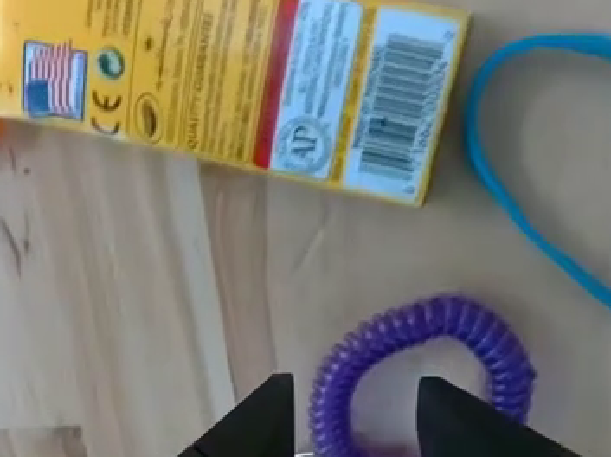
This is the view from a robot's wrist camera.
How far is the fingertip position from the yellow packet @ (231,73), in centimeters? A rough figure will do. Answer in a sentence.
Answer: It measures 7 cm.
Distance from the jaw tips to the coil @ (343,428) along the approach axis, in centimeters? A rough figure will do. Tell me briefly.
Answer: 2 cm forward.
wrist cam says up or down from the gripper axis for the coil @ (343,428)? Tell me briefly.
Answer: Down, toward the coil @ (343,428).
